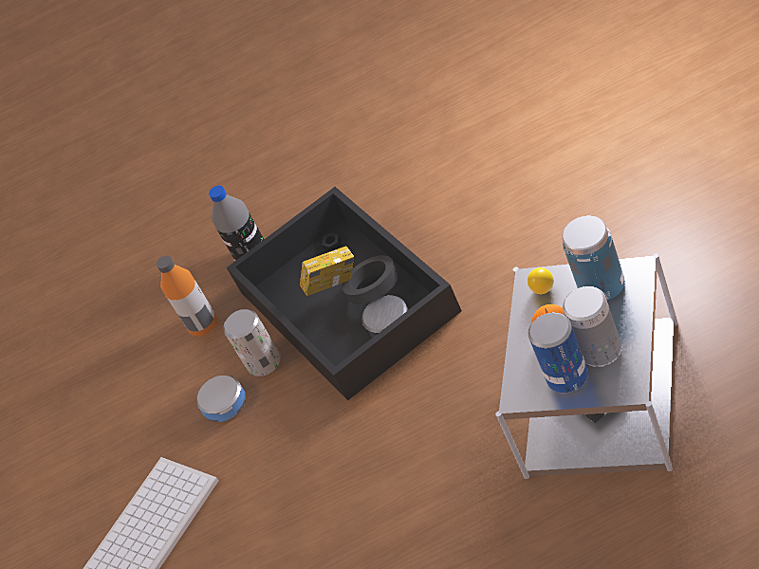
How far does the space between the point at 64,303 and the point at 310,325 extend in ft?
1.85

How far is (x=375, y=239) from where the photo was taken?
2997mm

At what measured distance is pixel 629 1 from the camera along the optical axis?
324.6 cm

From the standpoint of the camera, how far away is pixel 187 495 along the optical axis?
2757 mm

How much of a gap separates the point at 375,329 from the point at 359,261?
0.21m

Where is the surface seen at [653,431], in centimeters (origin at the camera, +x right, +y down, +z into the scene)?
(43.3, 23.2, 253.9)

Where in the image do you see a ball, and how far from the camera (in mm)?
(540, 281), 2550 mm

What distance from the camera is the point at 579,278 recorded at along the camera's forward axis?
8.193 ft

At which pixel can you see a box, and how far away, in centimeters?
(326, 270), 287.0 centimeters

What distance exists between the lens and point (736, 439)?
2.50 metres

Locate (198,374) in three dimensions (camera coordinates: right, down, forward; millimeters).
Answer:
(-333, 165, 2955)

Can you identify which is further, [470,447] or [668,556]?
[470,447]

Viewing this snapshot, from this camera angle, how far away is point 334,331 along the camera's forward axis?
2.91 metres

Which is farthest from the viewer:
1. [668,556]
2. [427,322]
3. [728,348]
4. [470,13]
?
[470,13]

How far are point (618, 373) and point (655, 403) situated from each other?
171mm

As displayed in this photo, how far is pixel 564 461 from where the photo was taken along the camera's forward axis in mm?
2556

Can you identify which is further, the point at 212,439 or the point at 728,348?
the point at 212,439

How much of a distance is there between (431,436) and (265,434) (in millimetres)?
311

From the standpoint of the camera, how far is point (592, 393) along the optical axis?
242.3cm
